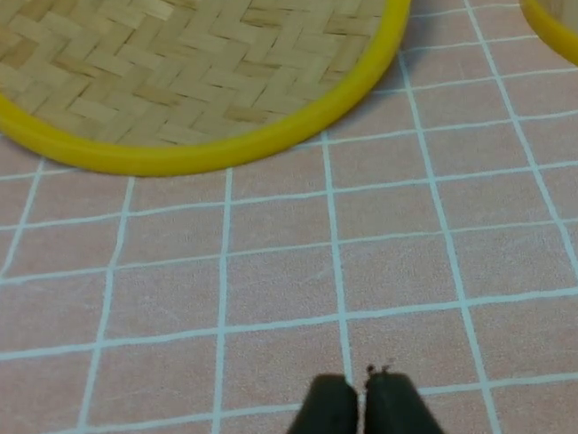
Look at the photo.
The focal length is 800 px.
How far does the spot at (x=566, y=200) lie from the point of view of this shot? 34.7cm
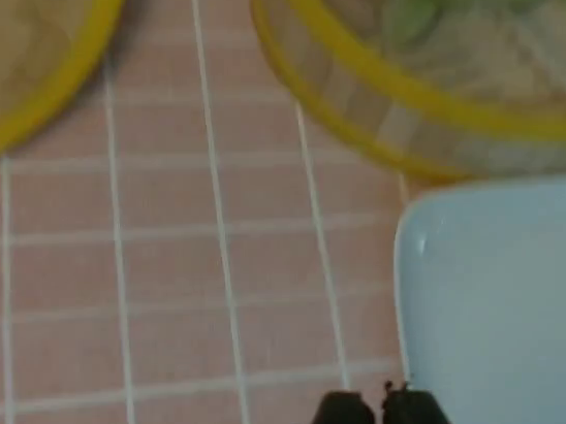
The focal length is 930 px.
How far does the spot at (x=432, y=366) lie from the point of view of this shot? 42.4cm
